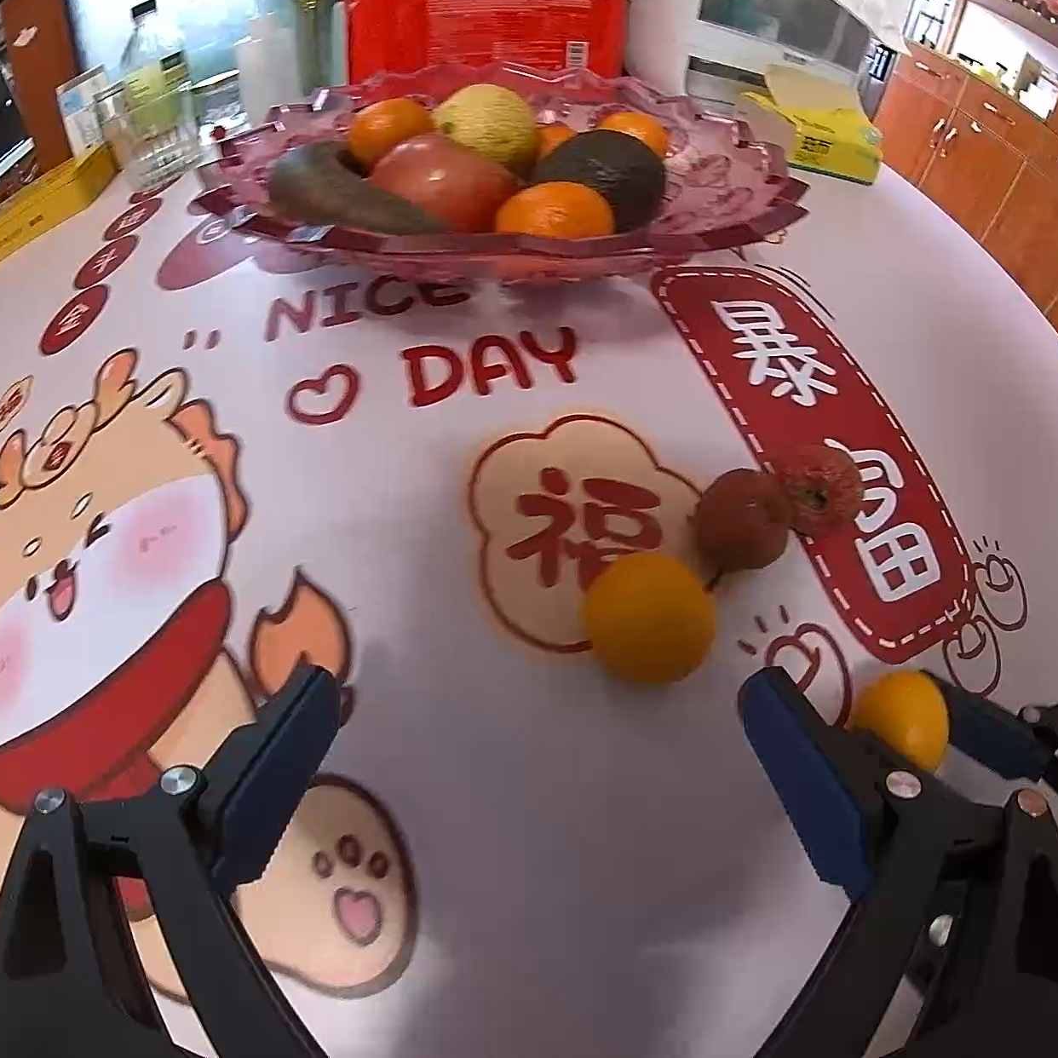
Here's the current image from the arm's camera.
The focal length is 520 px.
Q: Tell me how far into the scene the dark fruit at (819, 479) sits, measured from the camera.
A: 14.9 centimeters
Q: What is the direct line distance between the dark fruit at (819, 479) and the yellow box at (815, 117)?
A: 45.3 centimeters
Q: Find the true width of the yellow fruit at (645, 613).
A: 3.3 centimeters
